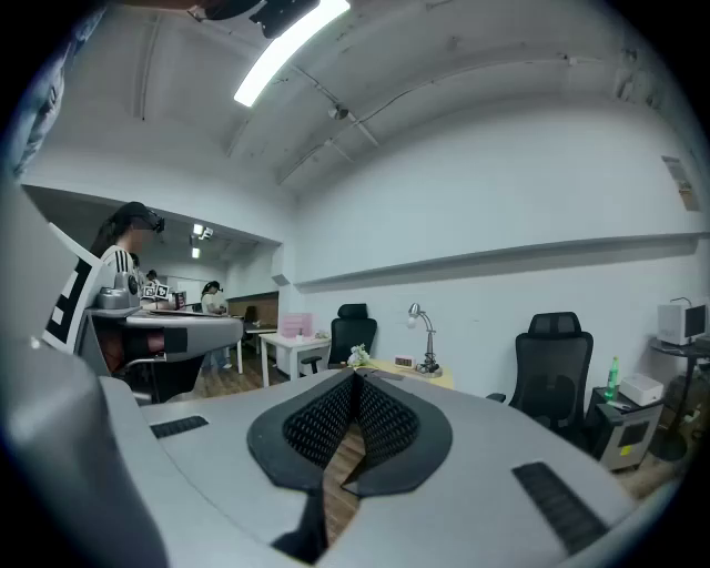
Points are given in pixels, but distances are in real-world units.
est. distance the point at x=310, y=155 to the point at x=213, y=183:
1.34 m.
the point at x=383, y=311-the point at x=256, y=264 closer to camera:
The point at x=383, y=311.
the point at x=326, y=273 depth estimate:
1.97 m.
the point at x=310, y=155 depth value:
1.84 m.
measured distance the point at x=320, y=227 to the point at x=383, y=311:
1.38 m.
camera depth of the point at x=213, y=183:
1.60 m.
